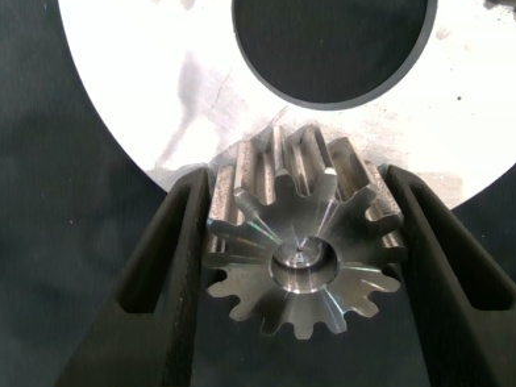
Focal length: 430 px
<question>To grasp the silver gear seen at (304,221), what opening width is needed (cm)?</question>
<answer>Maybe 4.6 centimeters.</answer>
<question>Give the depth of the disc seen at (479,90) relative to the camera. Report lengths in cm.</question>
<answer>Around 11.4 centimeters.</answer>
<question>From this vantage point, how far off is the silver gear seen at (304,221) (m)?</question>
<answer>About 0.101 meters.</answer>
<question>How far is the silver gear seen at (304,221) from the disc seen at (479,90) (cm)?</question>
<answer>6.1 centimeters or so.</answer>
